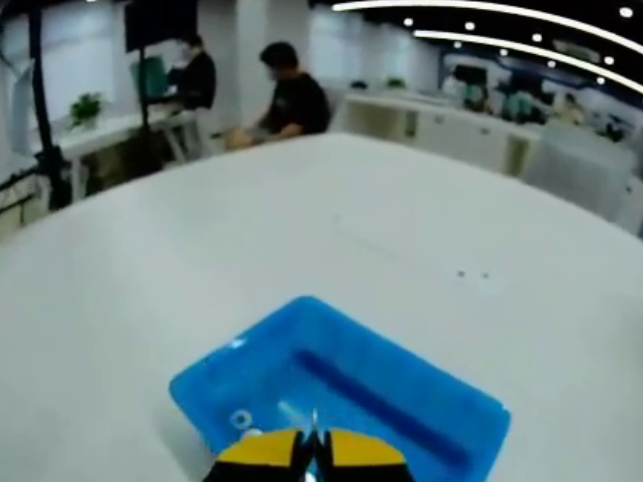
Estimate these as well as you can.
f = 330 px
Query: Find the distance between point x=410, y=75 and the camera. Answer in centimetres. Return JSON.
Result: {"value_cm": 539}
Query: Find the distance between point x=418, y=82 and the camera. Answer in centimetres. Return JSON.
Result: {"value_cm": 550}
Query: Find the distance between point x=582, y=346 and the camera. Answer in centimetres. Return JSON.
Result: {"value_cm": 25}
Query: Find the distance between point x=66, y=112 and the camera. Answer in centimetres. Return JSON.
Result: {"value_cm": 269}
Query: Find the distance between point x=456, y=132 and the camera. Answer in centimetres. Return JSON.
Result: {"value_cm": 221}
Query: Find the distance between point x=230, y=421 and the camera. Answer in centimetres. Return JSON.
Result: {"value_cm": 19}
Query: How far does point x=63, y=358 lie from the point of view of this shot? Answer in centimetres. Return JSON.
Result: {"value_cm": 22}
